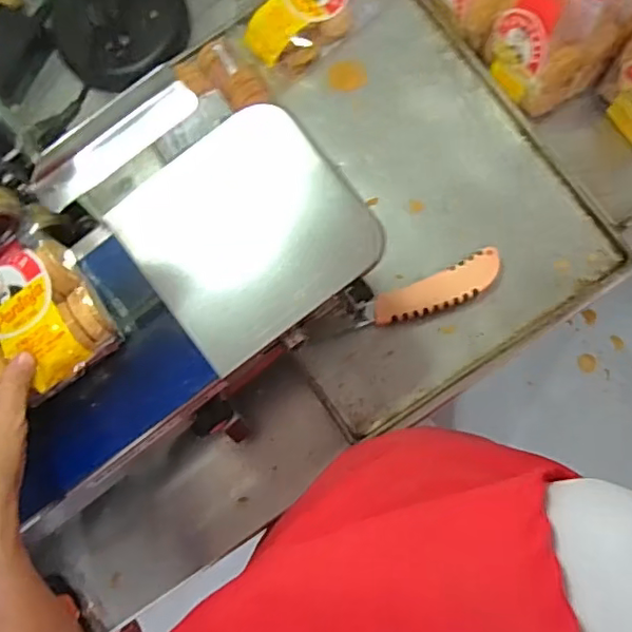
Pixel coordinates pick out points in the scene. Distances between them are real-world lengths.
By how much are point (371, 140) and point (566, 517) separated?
1.547ft

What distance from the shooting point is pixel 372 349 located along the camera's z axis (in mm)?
578

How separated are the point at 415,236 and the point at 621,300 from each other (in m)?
0.960

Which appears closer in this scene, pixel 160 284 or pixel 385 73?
pixel 160 284

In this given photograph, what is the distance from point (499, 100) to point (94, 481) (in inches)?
20.12

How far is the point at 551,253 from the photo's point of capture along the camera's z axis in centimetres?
59.9

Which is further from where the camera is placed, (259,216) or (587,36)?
(587,36)

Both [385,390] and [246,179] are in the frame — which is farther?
[385,390]

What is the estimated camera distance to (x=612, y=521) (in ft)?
0.764

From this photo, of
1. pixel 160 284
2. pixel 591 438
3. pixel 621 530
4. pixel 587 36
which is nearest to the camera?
pixel 621 530

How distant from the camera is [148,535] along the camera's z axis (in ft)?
1.844

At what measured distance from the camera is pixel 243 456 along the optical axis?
0.577 meters

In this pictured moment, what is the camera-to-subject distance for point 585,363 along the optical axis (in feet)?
4.377

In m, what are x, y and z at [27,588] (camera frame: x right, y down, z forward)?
(-0.168, 0.158, 0.333)

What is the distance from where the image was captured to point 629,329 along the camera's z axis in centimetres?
136.6

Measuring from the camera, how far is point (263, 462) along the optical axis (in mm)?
573

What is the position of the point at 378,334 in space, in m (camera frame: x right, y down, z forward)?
(0.058, 0.019, 0.578)

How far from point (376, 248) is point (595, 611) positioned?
28.6cm

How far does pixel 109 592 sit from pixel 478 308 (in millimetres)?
443

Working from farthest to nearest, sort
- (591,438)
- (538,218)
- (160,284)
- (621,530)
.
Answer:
1. (591,438)
2. (538,218)
3. (160,284)
4. (621,530)

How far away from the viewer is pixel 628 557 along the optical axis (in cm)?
21.8

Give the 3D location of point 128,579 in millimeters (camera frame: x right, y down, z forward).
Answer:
(-180, 253, 554)

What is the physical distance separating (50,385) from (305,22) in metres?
0.432
